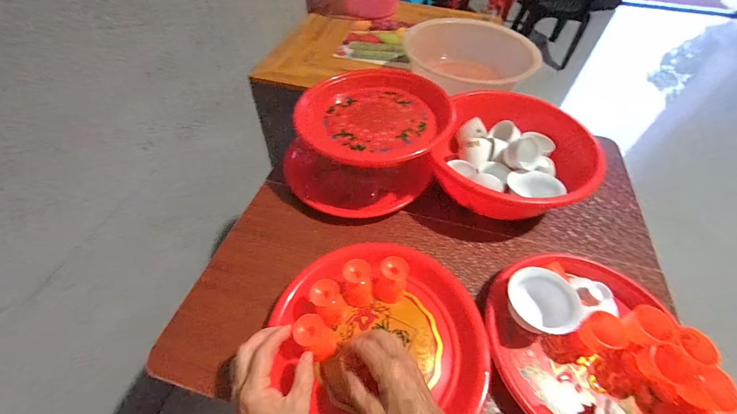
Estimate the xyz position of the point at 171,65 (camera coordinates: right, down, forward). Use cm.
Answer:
(-38.2, -27.6, 60.8)

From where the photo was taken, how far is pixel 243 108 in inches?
33.84

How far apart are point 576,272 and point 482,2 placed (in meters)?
1.871

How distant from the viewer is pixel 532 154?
53.6 centimetres

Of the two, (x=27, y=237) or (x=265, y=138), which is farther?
(x=265, y=138)

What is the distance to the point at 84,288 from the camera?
55.6 centimetres

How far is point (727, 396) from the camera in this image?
12.51 inches

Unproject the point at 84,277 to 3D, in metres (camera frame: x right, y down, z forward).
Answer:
(-0.501, 0.124, 0.553)

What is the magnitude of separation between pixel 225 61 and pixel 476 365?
2.659ft

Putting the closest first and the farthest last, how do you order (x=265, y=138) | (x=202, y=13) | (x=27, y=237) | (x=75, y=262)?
(x=27, y=237) → (x=75, y=262) → (x=202, y=13) → (x=265, y=138)

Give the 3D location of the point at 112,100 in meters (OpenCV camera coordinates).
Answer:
(-0.415, -0.173, 0.507)

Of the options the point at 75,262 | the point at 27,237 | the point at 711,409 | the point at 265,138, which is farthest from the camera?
the point at 265,138

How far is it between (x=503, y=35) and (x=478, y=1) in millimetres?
1326

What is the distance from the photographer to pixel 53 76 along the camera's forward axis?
43.2cm

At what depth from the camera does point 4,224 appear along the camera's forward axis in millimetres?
423

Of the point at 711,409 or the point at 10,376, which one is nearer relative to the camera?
the point at 711,409

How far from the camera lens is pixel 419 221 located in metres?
0.520

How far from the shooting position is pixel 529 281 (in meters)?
0.419

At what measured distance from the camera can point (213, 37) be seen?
0.699 m

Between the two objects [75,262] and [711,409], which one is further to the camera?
[75,262]

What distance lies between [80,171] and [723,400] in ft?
2.850

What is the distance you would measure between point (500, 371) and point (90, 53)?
2.301 ft

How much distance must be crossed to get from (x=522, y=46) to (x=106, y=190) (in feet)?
3.051
